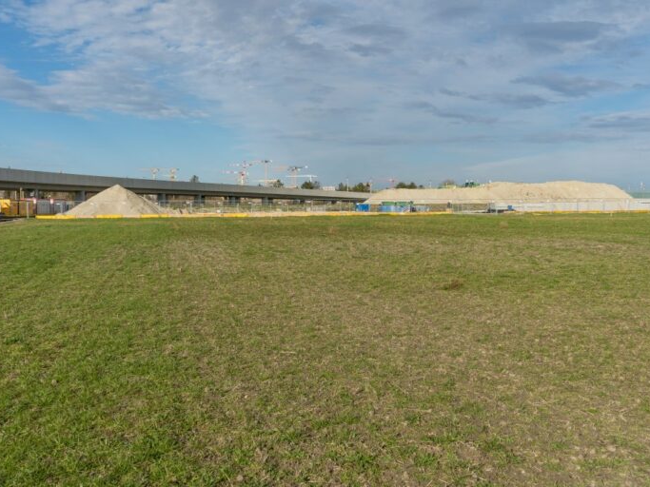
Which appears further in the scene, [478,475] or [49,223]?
[49,223]

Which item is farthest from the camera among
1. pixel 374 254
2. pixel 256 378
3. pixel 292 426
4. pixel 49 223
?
pixel 49 223

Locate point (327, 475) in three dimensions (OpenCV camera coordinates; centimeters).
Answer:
(2, 158, 351)

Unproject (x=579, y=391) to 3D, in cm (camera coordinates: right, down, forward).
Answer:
(243, 142, 488)

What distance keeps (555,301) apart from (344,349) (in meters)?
4.88

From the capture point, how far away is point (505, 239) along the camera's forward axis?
21078mm

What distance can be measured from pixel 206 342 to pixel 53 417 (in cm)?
236

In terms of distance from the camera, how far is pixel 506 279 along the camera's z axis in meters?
11.6

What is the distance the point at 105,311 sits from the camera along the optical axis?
831 centimetres

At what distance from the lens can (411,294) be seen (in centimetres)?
1006

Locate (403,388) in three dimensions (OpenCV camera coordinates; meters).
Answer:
(0.76, 1.41, 4.99)

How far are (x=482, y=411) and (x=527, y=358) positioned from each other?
1.74m

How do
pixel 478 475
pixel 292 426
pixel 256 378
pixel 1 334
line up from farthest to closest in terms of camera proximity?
1. pixel 1 334
2. pixel 256 378
3. pixel 292 426
4. pixel 478 475

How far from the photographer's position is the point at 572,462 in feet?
11.9

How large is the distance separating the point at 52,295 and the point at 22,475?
686 cm

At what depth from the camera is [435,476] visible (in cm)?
349

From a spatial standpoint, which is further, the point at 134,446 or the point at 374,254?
the point at 374,254

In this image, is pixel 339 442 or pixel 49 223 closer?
pixel 339 442

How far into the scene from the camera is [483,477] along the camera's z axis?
3.45 meters

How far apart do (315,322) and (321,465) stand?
408cm

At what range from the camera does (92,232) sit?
24818 mm

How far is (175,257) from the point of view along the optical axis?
1558 cm

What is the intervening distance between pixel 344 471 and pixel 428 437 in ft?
2.69
